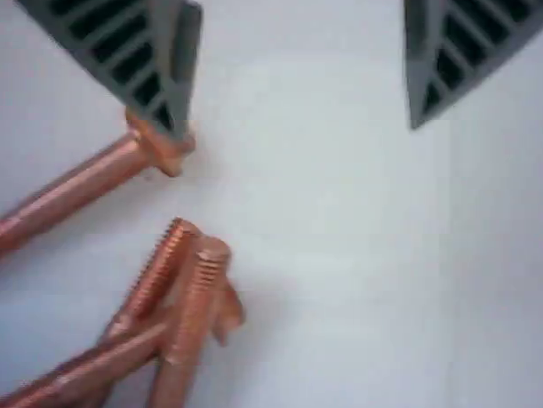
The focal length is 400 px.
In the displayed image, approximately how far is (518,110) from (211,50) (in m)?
0.180

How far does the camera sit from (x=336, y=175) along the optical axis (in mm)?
233

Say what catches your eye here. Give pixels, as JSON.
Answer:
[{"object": "bolt", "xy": [157, 151]}, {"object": "piled bolts", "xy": [184, 295]}]

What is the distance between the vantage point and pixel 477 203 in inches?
9.02

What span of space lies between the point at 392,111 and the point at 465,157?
0.049 m

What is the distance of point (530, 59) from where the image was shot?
0.759ft

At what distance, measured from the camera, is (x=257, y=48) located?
23.4 centimetres

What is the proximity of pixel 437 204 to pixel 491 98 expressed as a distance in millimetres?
69

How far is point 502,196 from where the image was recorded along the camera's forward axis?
9.02 inches

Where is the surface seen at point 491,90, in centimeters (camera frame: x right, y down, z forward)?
(12.6, -6.5, 23.3)

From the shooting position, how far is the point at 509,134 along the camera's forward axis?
0.232 m

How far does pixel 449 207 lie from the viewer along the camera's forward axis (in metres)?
0.229

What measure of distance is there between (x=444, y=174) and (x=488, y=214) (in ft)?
0.107

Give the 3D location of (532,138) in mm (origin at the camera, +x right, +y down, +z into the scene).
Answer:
(149, -38, 231)

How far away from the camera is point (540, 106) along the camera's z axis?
23.2 centimetres
